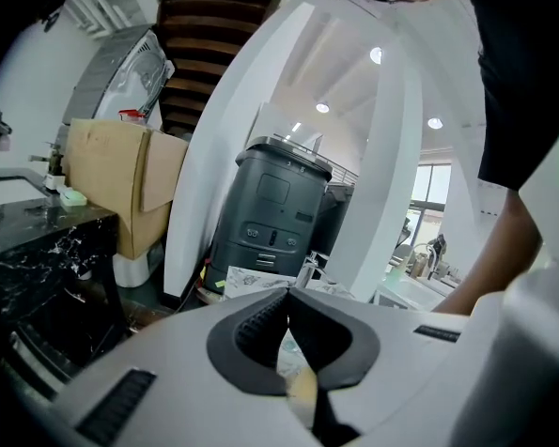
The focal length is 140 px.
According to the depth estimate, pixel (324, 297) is 9 cm from the camera.
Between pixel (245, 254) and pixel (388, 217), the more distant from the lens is pixel (245, 254).
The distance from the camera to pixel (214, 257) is 76 cm.
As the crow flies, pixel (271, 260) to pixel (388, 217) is 64 cm.
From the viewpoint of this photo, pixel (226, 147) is 81 cm away.
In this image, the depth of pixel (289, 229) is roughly 78 cm.
